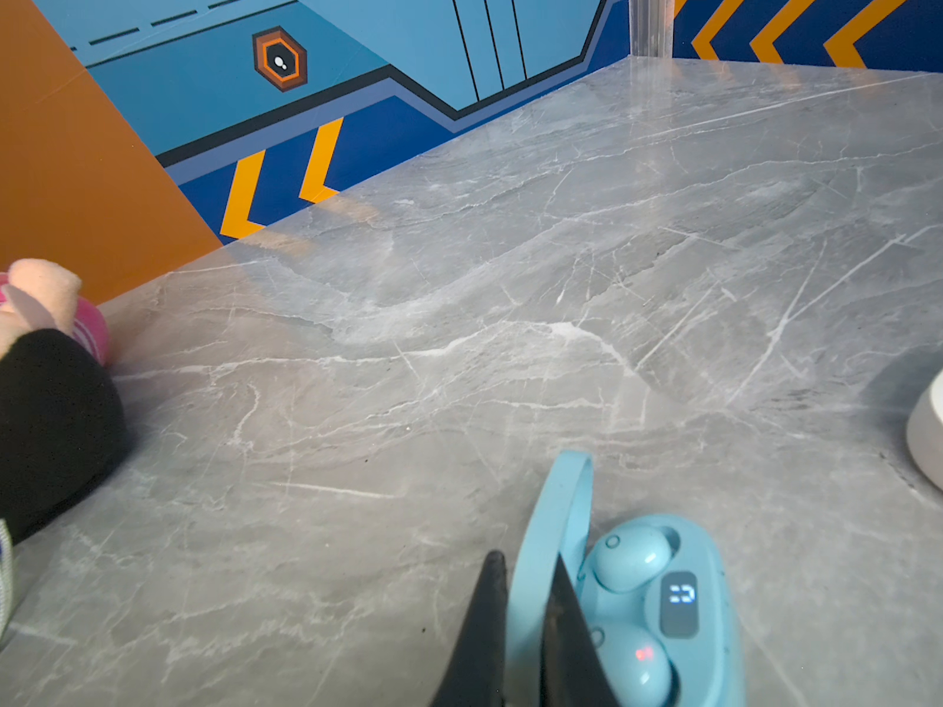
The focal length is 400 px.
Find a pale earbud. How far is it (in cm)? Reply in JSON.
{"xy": [633, 553], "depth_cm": 10.3}
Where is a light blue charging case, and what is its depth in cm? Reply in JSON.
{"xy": [685, 607], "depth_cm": 9.1}
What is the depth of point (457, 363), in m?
0.206
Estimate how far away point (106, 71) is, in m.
0.315
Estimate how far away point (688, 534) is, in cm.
10.6
